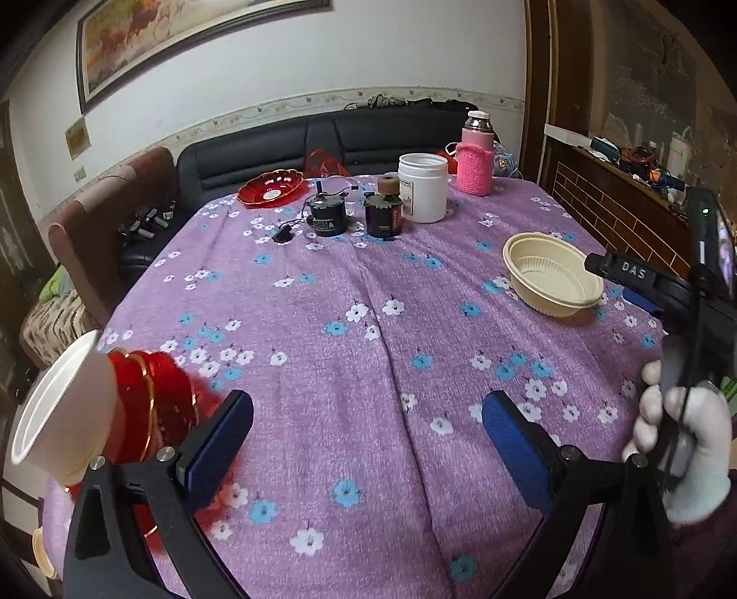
For this image, determine the depth of the purple floral tablecloth seen at (369, 369). [meters] A rough figure will do.
That's 0.26 meters.
I want to know how far the spot at (180, 214) is from the camera. [meters] A rough figure will do.
Roughly 1.24 meters.
How far into the scene is the cream plastic bowl seen at (553, 281), counting from the camera? [meters] A rough figure will do.
Its depth is about 0.34 meters.
Depth estimate for the spot at (521, 100), please. [meters] A rough figure will do.
Around 1.24 meters.
Say how far the cream plastic bowl seen at (553, 281) is from the purple floral tablecloth seen at (369, 369). [meters] A rough figure will do.
They're about 0.29 meters apart.
Report the depth value at the spot at (320, 266). [meters] A rough figure will do.
Roughly 0.39 meters.
